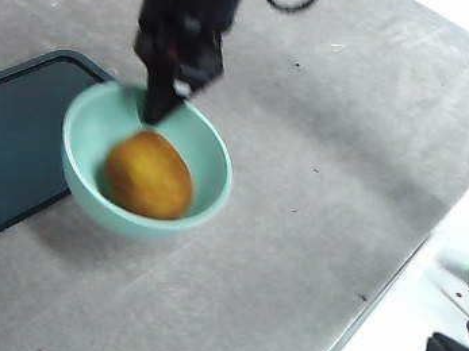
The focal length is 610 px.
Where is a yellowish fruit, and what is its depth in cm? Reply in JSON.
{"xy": [147, 176], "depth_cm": 47.6}
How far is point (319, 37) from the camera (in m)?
0.852
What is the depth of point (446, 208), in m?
0.661
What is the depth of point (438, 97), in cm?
81.8
